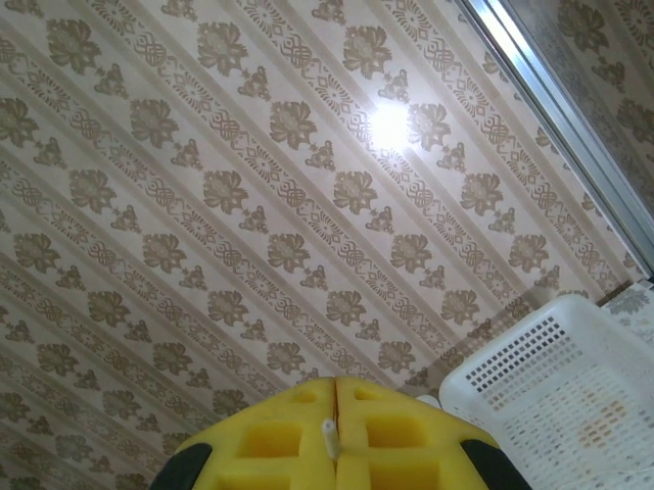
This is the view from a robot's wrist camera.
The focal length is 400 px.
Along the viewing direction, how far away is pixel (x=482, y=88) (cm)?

56.0

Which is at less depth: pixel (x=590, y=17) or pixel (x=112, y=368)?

pixel (x=590, y=17)

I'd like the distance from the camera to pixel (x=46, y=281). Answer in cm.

62.8

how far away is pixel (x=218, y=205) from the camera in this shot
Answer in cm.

60.1

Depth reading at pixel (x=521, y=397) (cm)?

63.2

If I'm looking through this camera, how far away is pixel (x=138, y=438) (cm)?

73.9

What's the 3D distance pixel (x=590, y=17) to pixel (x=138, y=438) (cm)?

92.3

